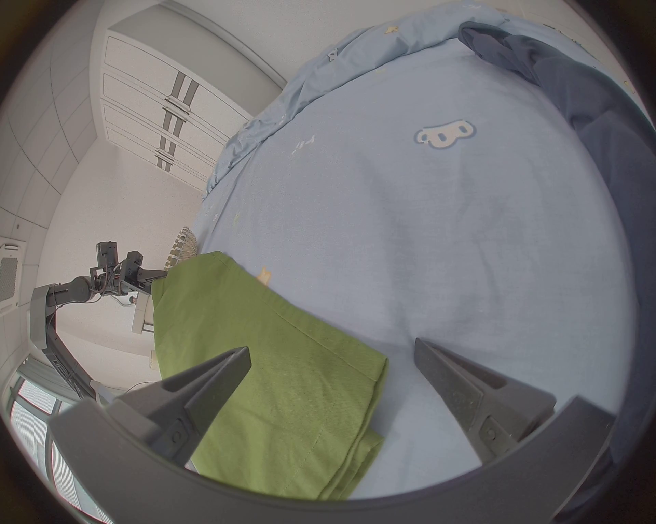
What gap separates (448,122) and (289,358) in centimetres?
23.9

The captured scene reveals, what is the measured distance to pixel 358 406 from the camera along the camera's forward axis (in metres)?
0.079

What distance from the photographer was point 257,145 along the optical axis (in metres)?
0.523

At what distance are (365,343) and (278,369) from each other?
0.071m

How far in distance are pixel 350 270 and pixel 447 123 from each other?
159 mm

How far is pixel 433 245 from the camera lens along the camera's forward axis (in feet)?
0.318

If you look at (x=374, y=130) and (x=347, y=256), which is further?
(x=374, y=130)

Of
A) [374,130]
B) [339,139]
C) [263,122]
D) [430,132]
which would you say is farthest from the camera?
[263,122]

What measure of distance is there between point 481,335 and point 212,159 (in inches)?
78.46

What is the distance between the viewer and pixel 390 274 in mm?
108

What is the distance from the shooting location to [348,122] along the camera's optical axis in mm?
208

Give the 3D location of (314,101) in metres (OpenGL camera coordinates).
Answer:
(-0.034, 0.414, -0.357)

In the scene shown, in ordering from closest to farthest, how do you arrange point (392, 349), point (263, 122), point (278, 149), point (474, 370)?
1. point (474, 370)
2. point (392, 349)
3. point (278, 149)
4. point (263, 122)

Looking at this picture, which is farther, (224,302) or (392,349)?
(224,302)

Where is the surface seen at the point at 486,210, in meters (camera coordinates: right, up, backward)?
(0.094, 0.031, -0.081)

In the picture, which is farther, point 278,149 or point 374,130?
point 278,149

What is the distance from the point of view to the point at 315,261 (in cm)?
15.3

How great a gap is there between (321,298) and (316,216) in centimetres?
8.4

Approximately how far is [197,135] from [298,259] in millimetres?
1711

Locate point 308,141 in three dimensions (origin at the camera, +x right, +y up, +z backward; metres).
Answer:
(-0.033, 0.206, -0.264)

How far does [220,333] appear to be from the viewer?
18.1 cm

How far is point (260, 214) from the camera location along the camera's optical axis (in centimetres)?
26.4

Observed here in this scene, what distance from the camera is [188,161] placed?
1.367 meters
